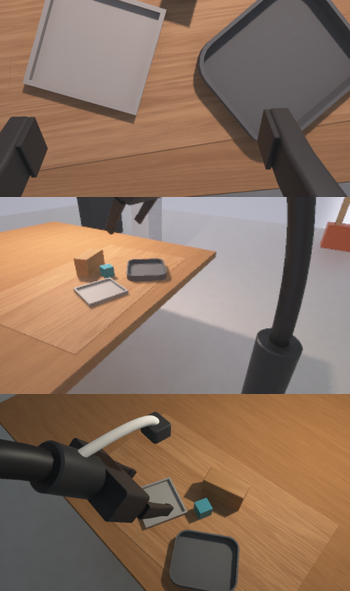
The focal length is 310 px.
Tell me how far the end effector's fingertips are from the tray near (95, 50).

Approx. 0.202 metres

